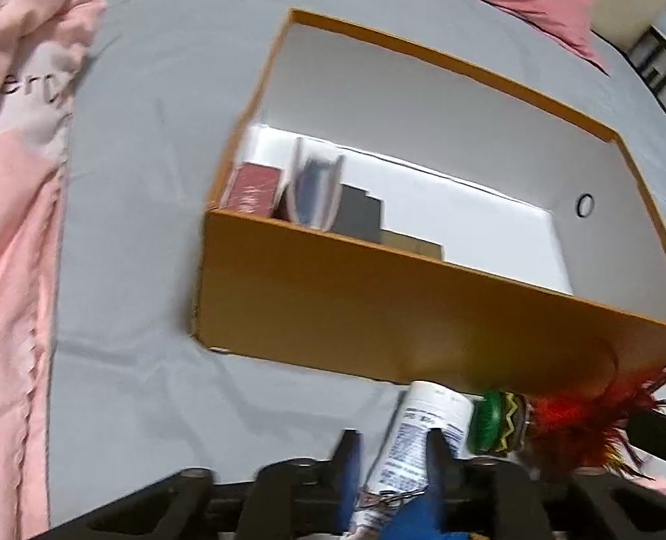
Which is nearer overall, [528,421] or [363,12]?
[528,421]

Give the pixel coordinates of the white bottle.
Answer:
(422,438)

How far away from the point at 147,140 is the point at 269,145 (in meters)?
0.097

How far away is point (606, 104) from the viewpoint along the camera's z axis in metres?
0.750

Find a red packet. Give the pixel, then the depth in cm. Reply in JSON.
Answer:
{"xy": [252, 190], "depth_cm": 22.4}

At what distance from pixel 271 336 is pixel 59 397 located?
0.121 m

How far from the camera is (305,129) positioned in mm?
388

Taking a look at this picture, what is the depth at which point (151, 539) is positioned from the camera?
6.7cm

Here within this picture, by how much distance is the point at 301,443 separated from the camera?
9.83 inches

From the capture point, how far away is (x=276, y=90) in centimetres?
35.7

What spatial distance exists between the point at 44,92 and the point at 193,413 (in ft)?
0.741

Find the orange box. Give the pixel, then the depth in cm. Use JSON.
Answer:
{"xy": [428, 314], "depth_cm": 22.4}

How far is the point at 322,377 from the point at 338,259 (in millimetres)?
103

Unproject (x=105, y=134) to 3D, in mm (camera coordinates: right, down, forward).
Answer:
(-176, -107, 336)

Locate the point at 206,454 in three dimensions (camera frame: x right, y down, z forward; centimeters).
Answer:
(-6.7, 9.2, 23.1)

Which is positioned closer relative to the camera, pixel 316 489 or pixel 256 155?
pixel 316 489

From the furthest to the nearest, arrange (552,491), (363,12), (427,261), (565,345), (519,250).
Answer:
(363,12), (519,250), (565,345), (427,261), (552,491)

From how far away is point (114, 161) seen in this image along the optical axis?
1.062 feet

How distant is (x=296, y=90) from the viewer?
1.177 feet

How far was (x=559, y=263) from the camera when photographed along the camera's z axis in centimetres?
39.5

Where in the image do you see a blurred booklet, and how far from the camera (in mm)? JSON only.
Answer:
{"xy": [317, 184], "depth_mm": 228}
